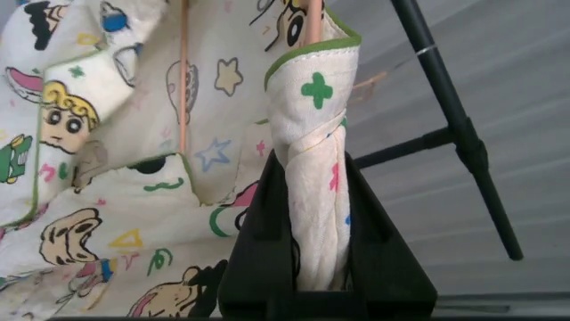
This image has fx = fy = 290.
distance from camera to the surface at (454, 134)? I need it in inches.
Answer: 16.4
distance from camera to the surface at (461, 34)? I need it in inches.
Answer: 34.1
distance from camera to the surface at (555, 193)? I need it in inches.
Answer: 41.7
